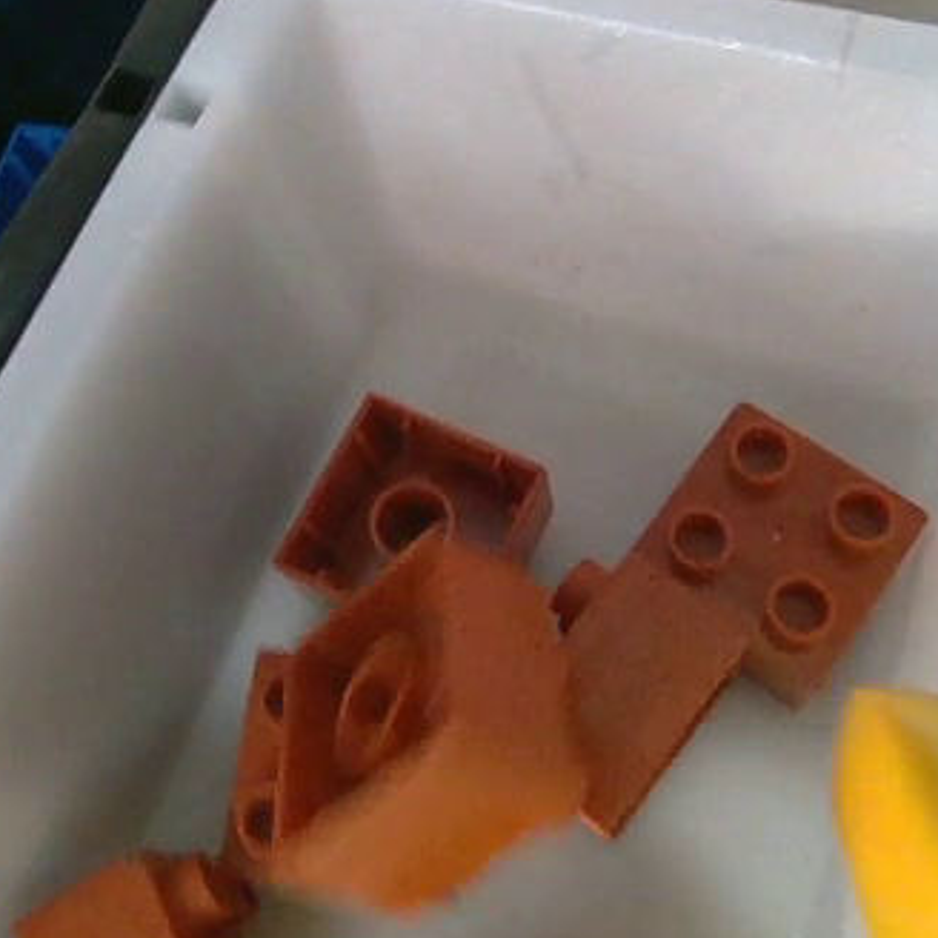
- how far sideways is the blurred orange-brown brick at (427, 727) from the tool tip
(Unit: millimeters) Format: JSON Positive means right.
- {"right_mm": 3}
- Estimate the camera's range to the blurred orange-brown brick at (427, 727). (Unit: millimeters) Format: JSON
- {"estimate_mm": 130}
